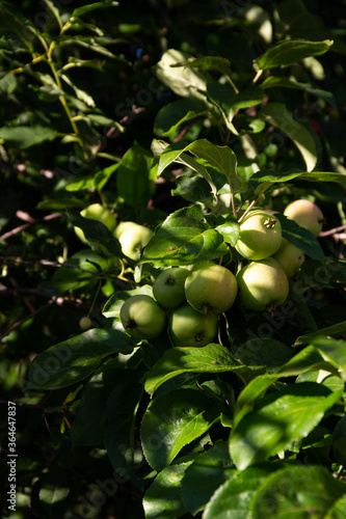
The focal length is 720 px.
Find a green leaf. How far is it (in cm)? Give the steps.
Pixel: (194, 364)
Endpoints: (147, 374), (260, 369)
Size in pixels = sqrt((260 - 147)**2 + (374 - 369)**2) = 113 px
Real size ~ 7.4 cm
Distance = focal length * real size / size in pixels = 720 * 7.4 / 113 = 47.2 cm
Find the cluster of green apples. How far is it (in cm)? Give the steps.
Pixel: (211, 280)
Endpoints: (122, 305), (317, 235)
Size in pixels = sqrt((317 - 122)**2 + (305 - 235)**2) = 207 px
Real size ~ 15.5 cm
Distance = focal length * real size / size in pixels = 720 * 15.5 / 207 = 53.9 cm
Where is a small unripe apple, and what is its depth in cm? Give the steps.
Pixel: (211, 288)
Endpoints: (187, 276), (234, 300)
Size in pixels = sqrt((234 - 187)**2 + (300 - 276)**2) = 53 px
Real size ~ 3.8 cm
Distance = focal length * real size / size in pixels = 720 * 3.8 / 53 = 51.6 cm
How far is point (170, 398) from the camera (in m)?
0.507
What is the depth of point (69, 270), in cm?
68.6
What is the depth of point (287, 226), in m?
0.555
